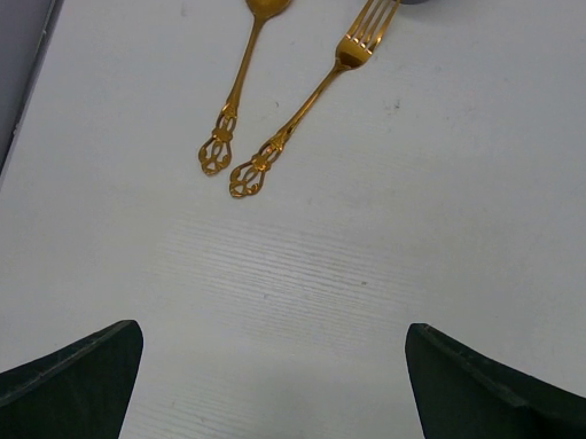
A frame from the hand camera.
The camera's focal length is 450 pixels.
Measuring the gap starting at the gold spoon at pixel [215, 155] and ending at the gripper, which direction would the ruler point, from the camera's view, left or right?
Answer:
right
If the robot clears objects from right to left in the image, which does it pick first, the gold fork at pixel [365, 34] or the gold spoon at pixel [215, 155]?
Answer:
the gold fork
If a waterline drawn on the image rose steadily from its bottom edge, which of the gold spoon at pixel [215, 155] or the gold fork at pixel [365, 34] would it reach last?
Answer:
the gold fork
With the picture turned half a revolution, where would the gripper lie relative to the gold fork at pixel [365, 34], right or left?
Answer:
right
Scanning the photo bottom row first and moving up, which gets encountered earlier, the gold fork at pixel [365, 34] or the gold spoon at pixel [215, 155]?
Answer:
the gold spoon
